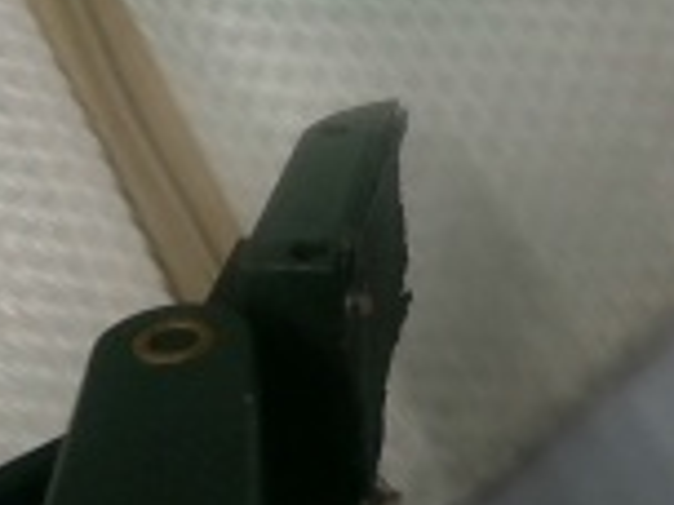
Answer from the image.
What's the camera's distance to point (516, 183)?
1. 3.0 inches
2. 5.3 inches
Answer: 2. 5.3 inches
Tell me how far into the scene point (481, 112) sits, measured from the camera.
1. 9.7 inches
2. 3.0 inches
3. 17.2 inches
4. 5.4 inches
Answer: 4. 5.4 inches
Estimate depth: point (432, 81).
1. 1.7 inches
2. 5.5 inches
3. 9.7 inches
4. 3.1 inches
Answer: 2. 5.5 inches
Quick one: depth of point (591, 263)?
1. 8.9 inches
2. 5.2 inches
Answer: 2. 5.2 inches
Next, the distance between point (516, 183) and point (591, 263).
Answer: 0.6 inches
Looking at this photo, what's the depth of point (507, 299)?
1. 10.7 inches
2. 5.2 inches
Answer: 2. 5.2 inches
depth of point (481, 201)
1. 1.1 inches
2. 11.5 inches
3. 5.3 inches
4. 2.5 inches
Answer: 3. 5.3 inches
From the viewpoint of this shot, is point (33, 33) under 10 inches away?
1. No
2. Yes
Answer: 2. Yes
